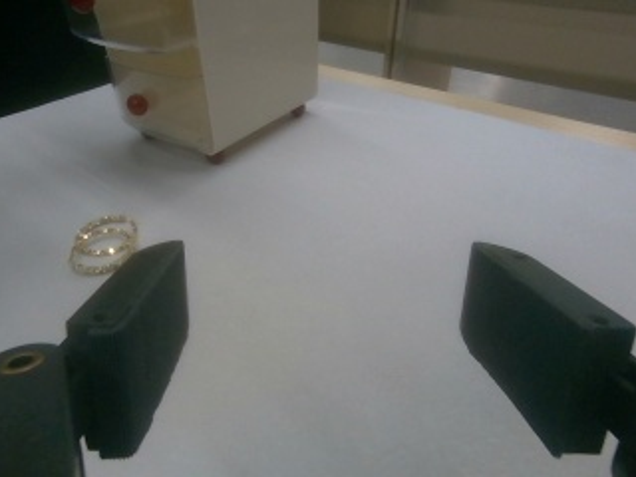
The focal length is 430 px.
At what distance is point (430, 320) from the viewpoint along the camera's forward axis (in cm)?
24.0

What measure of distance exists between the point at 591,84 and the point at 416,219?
159.2 centimetres

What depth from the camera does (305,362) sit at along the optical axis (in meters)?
0.217

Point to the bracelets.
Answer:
(104, 239)

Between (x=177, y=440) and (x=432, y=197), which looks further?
(x=432, y=197)

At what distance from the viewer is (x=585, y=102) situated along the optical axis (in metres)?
1.586

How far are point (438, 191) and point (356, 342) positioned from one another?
0.163 m

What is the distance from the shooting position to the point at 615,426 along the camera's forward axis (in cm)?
7.1

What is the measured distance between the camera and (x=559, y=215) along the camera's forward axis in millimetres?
316

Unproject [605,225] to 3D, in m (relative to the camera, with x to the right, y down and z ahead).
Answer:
(0.194, -0.009, 0.307)

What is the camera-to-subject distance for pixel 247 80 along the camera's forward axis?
0.360 m

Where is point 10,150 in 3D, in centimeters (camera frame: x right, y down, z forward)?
(-29.9, -8.6, 39.7)

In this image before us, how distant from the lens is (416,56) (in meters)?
1.772

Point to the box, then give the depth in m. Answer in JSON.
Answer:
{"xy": [213, 68], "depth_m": 0.324}

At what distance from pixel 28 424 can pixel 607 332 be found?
0.271 feet

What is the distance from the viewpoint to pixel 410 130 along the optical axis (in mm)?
430

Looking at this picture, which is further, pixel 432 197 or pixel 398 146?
pixel 398 146

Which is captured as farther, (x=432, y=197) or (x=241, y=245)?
(x=432, y=197)

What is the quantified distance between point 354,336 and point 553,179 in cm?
23.0
